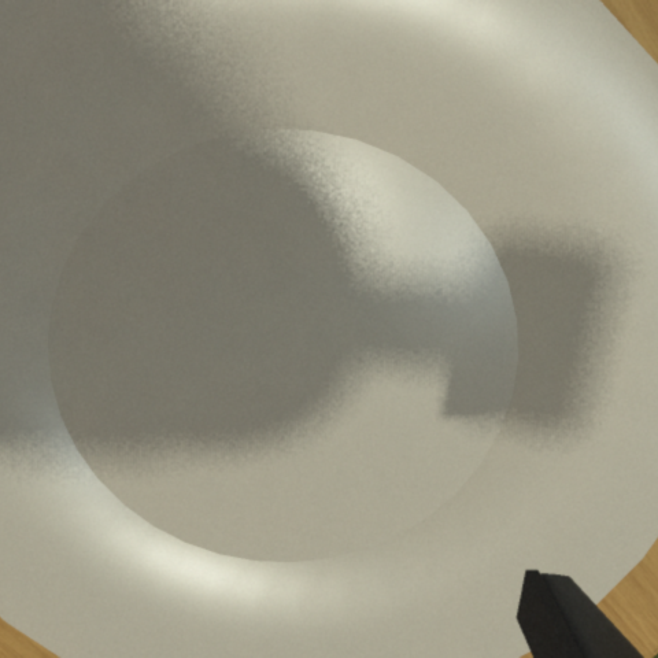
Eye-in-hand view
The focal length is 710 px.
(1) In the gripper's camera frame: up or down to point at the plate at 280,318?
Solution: up
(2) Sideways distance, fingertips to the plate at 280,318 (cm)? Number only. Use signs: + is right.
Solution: 1.3
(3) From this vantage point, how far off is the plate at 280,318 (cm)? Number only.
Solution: 16.7
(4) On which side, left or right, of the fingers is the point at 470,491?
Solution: right
